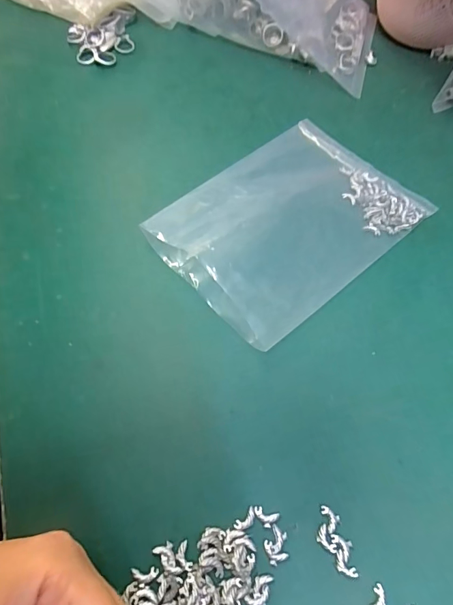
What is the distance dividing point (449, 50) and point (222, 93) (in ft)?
0.781

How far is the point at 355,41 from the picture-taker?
416mm

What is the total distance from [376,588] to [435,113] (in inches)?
15.48

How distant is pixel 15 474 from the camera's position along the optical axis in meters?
0.241

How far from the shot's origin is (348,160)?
0.355 m

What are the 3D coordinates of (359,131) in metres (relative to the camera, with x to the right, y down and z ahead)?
(0.125, -0.160, 0.378)

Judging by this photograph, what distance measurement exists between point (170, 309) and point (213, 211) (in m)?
0.080

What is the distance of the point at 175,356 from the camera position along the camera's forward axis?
0.913ft

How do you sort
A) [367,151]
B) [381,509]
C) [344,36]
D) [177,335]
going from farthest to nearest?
[344,36]
[367,151]
[177,335]
[381,509]

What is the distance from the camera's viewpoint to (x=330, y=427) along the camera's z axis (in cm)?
25.7

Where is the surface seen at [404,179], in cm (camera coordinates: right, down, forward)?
(15.2, -10.5, 34.8)

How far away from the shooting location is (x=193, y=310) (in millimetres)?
293

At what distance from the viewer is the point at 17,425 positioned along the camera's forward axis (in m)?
0.256

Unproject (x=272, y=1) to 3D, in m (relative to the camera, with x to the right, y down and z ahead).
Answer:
(0.048, -0.313, 0.422)

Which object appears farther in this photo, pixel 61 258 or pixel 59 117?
pixel 59 117

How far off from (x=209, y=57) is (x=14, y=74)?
0.203 m

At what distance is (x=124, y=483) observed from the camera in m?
0.242

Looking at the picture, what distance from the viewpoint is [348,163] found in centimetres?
35.3

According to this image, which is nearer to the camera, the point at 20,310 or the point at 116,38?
the point at 20,310

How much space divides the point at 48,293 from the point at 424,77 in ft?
1.364

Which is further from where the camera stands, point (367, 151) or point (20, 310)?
point (367, 151)

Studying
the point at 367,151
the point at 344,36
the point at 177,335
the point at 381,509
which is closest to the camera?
the point at 381,509

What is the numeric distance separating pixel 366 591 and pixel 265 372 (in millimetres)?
130
